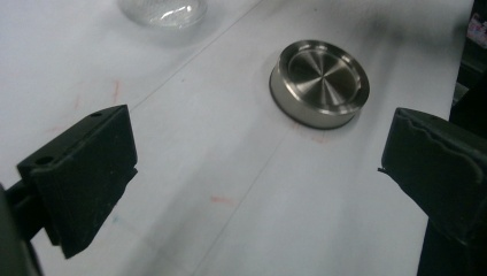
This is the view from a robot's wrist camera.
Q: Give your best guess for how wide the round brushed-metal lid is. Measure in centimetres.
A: 6.8 cm
